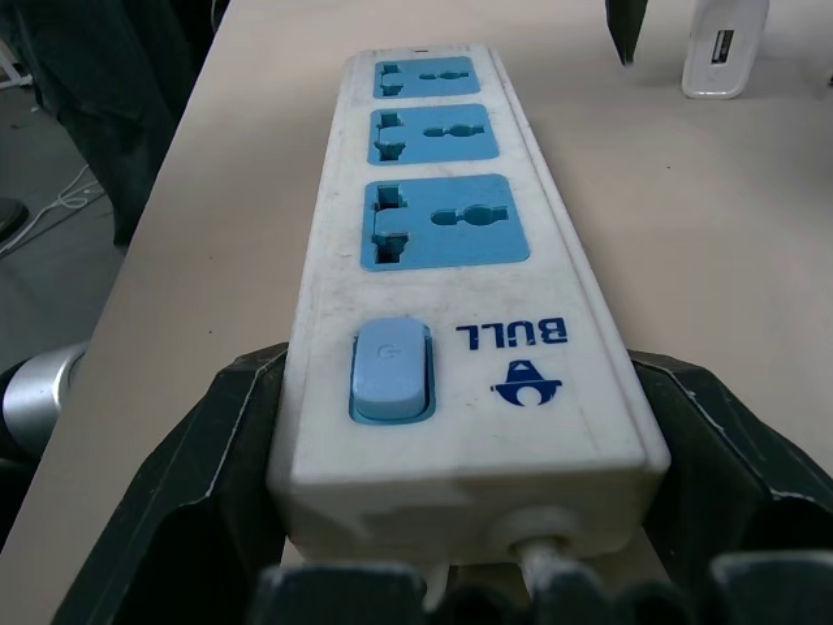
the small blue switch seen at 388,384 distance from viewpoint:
7 centimeters
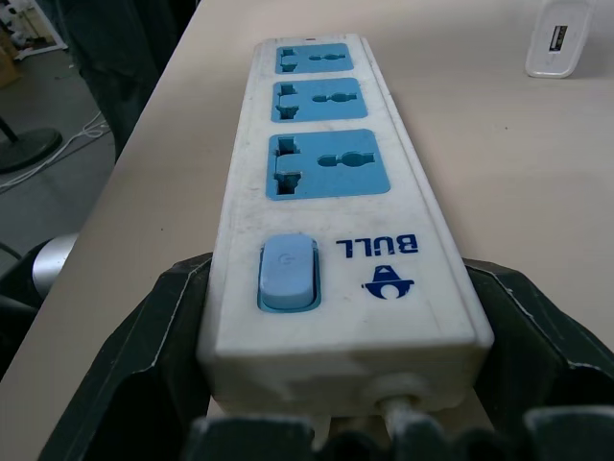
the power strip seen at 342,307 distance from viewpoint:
7 centimeters
